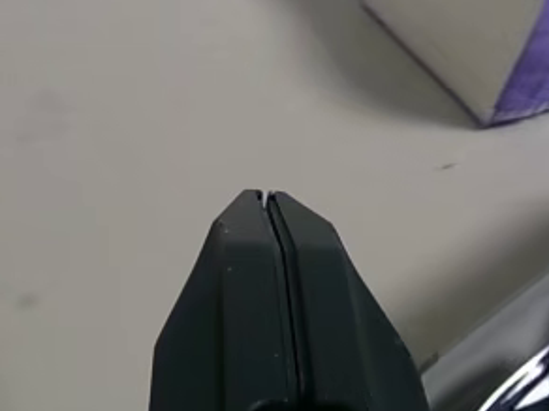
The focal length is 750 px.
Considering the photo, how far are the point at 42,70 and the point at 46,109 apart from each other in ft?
0.079

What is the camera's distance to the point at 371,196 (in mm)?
267

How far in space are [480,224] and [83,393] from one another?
14.6 cm

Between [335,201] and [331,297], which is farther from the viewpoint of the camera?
[335,201]

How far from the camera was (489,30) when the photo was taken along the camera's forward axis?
0.907 feet

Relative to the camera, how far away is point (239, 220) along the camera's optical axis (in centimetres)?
11.5

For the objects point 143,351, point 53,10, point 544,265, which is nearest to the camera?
point 143,351

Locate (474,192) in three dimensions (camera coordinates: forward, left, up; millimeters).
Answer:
(275, -71, 5)

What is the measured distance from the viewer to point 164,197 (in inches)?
9.94

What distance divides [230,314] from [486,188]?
0.672 ft

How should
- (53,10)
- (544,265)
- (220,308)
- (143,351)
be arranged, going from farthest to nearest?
(53,10)
(544,265)
(143,351)
(220,308)

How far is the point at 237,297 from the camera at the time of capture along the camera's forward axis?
0.307ft

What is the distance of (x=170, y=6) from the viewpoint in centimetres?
32.5

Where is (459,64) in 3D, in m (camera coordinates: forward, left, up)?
(0.296, -0.071, 0.055)

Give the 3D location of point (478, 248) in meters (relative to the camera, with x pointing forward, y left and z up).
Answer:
(0.258, -0.068, -0.014)

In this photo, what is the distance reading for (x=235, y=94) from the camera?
292 millimetres

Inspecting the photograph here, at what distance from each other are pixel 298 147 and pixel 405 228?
0.164 feet

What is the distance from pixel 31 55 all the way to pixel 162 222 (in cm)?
10.2

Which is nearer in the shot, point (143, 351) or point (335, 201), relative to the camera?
point (143, 351)

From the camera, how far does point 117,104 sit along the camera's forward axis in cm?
28.0

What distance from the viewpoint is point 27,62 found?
0.946ft

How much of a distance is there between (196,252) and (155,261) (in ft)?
0.046

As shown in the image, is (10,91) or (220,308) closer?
(220,308)
